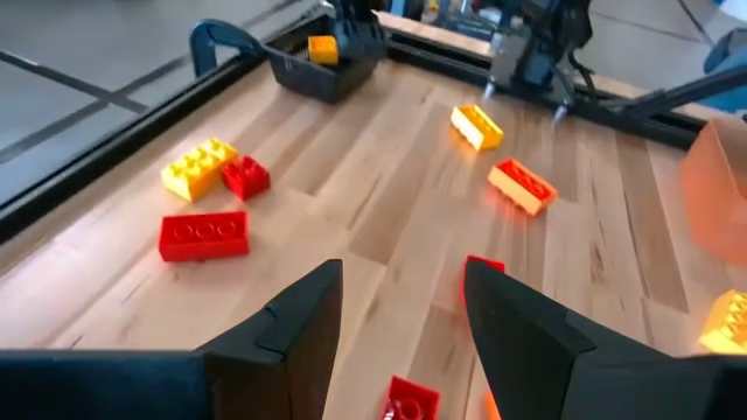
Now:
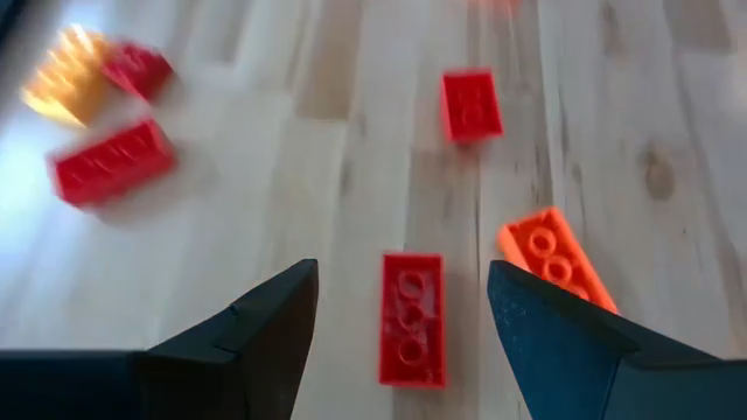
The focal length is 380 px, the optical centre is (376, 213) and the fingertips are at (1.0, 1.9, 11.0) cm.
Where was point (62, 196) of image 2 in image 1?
[158, 247]
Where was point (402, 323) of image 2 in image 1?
out of view
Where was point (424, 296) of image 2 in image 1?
out of view
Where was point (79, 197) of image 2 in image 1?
[171, 252]
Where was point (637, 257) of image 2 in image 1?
out of view
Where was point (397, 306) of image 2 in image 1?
out of view
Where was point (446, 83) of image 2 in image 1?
[467, 263]
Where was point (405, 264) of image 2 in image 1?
[408, 391]
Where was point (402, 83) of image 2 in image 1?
[434, 253]
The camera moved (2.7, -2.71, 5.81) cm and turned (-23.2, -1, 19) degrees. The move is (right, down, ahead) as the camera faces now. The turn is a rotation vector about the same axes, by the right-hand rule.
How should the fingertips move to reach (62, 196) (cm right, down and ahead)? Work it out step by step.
In image 1: (158, 247)
Lens distortion: small
Without the rotation = (158, 247) rotated by (23.2, 1, -19) degrees = (162, 163)
Shift in x = 162 − 62 = 100 px
Pixels from centre = 162 − 376 = -214 px
Depth = (focal length × move right − pixels from centre × move ahead) / shift = (380 × 2.7 − (-214) × 5.81) / 100 = (1026 − (-1243.34)) / 100 = 2269.34 / 100 = 22.7 cm
Right of the camera ≈ -19.1 cm
Down from the camera ≈ -1.0 cm
From the fingertips = (right, down, depth) − fingertips = (-19.1, -1.0, 22.7) − (1.0, 1.9, 11.0) = (-20.1, -2.9, 11.7) cm
Would the fingertips close on that exact spot? no
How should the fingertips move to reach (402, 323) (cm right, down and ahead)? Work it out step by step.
In image 1: out of view, so can't triangulate
Depth by eye ≈ 19.0 cm
Right of the camera = (x − centre x) × depth / focal length = (402 − 376) × 19.0 / 380 = 1.3 cm
Down from the camera = (y − centre y) × depth / focal length = (323 − 213) × 19.0 / 380 = 5.5 cm
From the fingertips = (right, down, depth) − fingertips = (1.3, 5.5, 19.0) − (1.0, 1.9, 11.0) = (0.3, 3.6, 8.0) cm
Would the fingertips close on that exact spot? no
